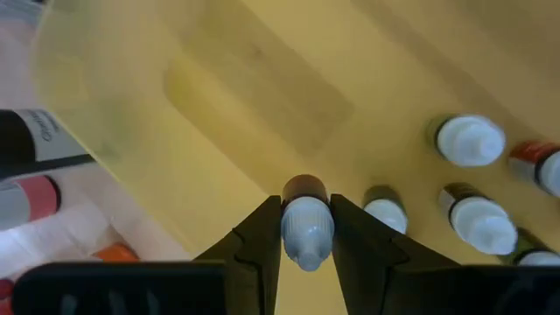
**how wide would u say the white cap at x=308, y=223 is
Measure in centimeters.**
1.5 centimeters.

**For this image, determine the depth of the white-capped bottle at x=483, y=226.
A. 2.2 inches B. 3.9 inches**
B

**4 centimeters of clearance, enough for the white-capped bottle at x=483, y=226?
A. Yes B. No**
A

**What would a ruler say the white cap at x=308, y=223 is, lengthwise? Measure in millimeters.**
22 millimeters.

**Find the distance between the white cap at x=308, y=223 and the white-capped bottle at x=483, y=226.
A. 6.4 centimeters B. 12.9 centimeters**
A

